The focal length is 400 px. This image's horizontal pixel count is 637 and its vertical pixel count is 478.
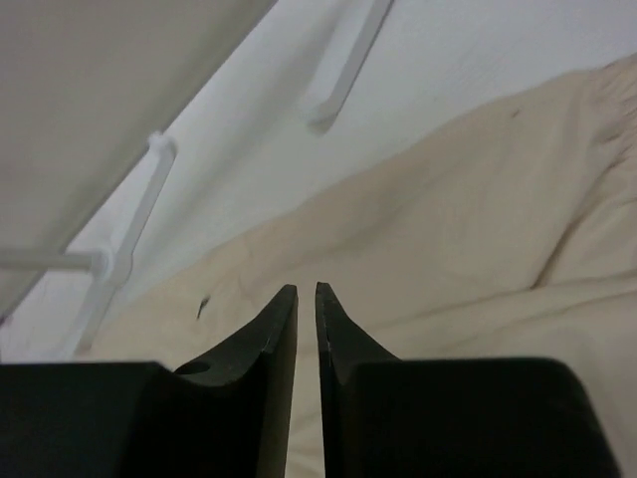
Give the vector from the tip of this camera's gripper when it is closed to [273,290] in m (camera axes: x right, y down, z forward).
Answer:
(-0.037, 0.024, 0.207)

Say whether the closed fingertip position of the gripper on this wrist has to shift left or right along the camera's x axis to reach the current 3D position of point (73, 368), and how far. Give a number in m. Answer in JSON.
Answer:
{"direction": "left", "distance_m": 0.016}

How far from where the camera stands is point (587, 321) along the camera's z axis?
9.16 inches

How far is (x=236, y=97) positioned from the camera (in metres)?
0.43

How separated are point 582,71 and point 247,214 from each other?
0.985 ft

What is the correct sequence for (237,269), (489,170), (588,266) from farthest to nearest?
(237,269) → (489,170) → (588,266)

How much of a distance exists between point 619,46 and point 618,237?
121 millimetres

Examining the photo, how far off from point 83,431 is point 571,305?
0.27m

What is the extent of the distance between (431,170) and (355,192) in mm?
66

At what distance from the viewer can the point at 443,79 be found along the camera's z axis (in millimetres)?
305

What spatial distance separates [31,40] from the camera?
376 mm

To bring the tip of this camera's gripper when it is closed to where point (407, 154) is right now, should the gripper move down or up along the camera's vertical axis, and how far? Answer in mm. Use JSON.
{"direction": "up", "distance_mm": 88}

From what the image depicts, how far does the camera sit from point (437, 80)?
0.31m

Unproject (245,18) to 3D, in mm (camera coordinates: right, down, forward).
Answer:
(-86, -255, 445)

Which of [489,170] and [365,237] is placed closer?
[489,170]

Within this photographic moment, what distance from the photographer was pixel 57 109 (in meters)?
0.45

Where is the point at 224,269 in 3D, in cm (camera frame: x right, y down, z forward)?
(-9.6, 2.7, 39.4)

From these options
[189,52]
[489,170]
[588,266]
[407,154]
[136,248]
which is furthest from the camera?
[136,248]

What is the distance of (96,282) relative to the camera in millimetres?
514

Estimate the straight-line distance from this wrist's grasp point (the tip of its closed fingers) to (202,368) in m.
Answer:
0.08

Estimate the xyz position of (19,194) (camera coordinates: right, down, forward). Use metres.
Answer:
(-0.413, -0.065, 0.534)

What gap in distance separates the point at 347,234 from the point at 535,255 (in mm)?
139

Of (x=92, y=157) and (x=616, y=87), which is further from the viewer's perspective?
(x=92, y=157)

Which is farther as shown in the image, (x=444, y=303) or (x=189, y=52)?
(x=189, y=52)

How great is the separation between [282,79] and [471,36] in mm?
186

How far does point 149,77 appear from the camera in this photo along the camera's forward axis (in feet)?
1.51

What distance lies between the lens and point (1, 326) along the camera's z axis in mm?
747
